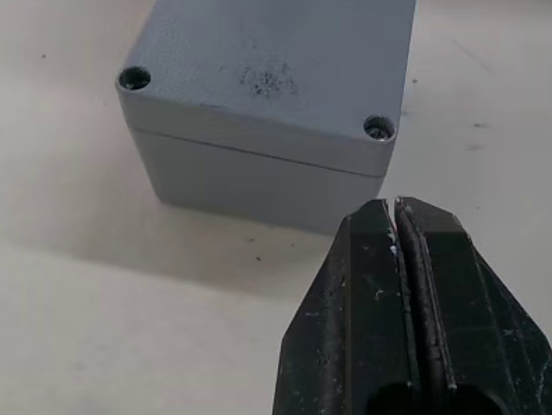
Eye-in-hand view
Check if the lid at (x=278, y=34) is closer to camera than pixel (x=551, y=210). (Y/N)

Y

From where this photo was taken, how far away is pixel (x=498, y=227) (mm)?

183 mm

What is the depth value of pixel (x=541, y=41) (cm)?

22.6 cm

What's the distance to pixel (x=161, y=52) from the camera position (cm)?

14.5 cm

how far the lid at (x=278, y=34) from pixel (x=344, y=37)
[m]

0.018 m

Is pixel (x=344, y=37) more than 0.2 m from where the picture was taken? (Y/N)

N

